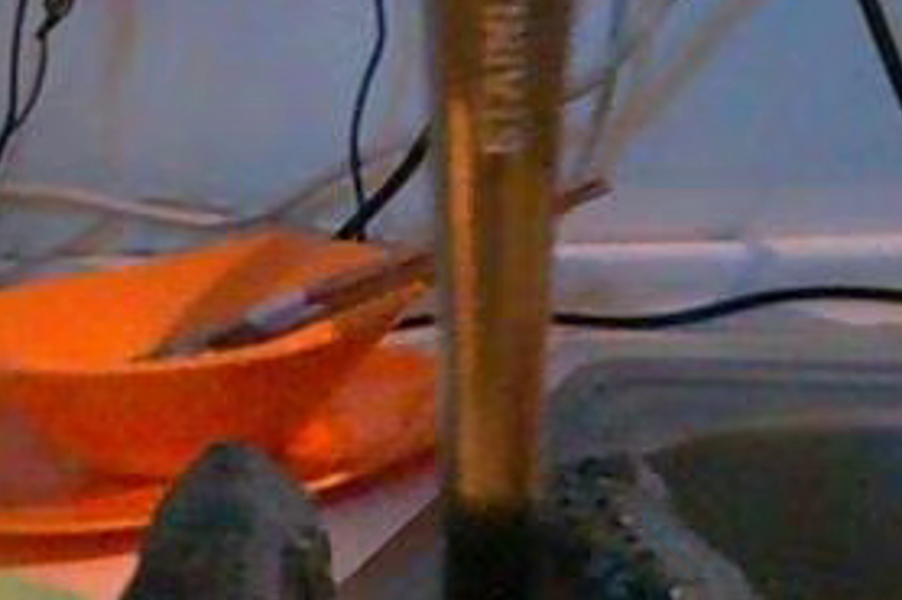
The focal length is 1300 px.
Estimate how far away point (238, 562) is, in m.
0.085
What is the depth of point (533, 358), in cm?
8.0
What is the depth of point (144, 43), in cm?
67.4
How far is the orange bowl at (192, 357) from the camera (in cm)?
43.5
